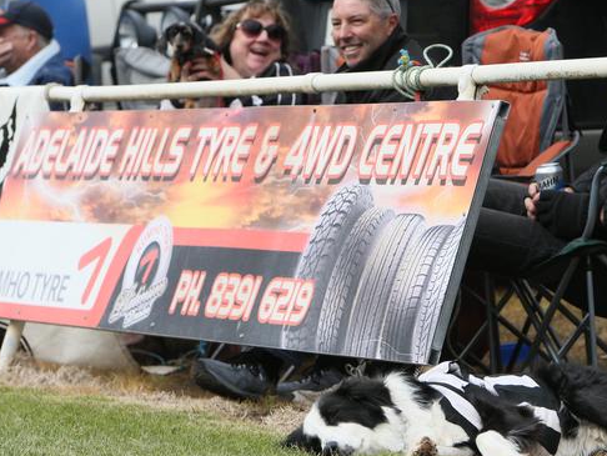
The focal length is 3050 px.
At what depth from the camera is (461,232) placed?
1022cm

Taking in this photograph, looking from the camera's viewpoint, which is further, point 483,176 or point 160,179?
point 160,179

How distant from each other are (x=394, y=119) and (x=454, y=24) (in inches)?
166

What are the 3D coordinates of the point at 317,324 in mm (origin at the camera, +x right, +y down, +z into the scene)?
(51, 342, 10843)

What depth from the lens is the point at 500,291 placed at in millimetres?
15266

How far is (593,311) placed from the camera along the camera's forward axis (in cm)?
1077

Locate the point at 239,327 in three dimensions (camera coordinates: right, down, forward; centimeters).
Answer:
(-24, 37, 1141)

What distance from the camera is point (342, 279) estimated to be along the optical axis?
10.8 meters

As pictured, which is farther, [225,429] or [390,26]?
[390,26]

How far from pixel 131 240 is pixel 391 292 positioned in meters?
2.40

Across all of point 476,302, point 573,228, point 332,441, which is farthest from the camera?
point 476,302

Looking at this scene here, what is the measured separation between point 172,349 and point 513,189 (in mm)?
2381

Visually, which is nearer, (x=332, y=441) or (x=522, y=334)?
(x=332, y=441)

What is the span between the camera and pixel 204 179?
1232cm

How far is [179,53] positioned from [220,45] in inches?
28.5

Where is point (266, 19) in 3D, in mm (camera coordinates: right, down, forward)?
(-189, -1069, 15612)

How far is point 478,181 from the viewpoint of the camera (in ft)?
33.9

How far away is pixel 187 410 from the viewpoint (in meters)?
11.5

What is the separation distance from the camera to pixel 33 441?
9.94 meters

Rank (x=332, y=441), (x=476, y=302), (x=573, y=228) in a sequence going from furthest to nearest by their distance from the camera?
1. (x=476, y=302)
2. (x=573, y=228)
3. (x=332, y=441)

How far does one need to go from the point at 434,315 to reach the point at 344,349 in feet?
1.98

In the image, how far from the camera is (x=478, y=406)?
944 centimetres

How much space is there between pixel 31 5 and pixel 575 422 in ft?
29.9
